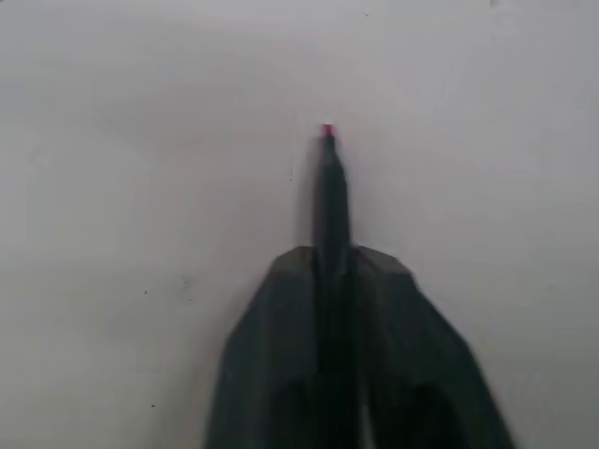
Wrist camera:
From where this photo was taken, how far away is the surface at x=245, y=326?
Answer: Roughly 2.8 in
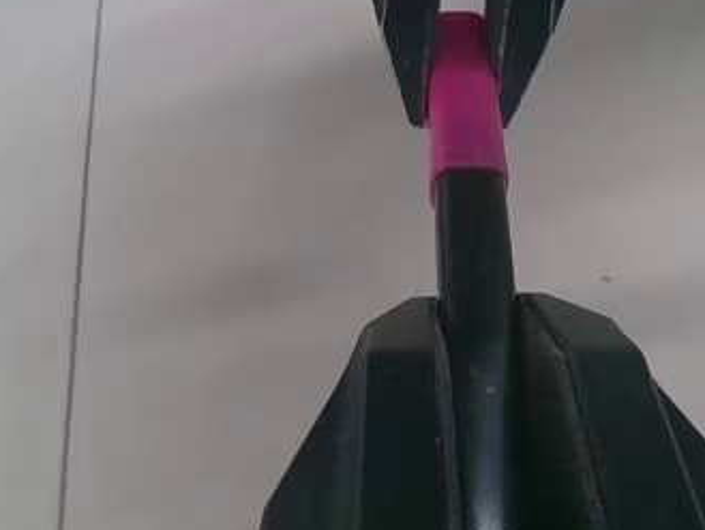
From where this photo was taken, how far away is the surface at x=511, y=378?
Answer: Roughly 3.3 in
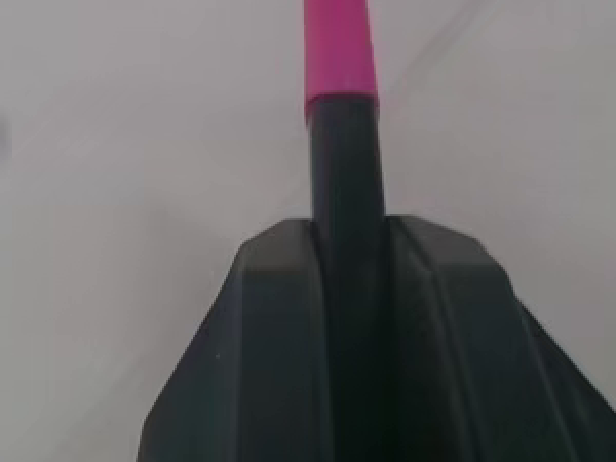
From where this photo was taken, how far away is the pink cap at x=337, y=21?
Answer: Roughly 4.1 in
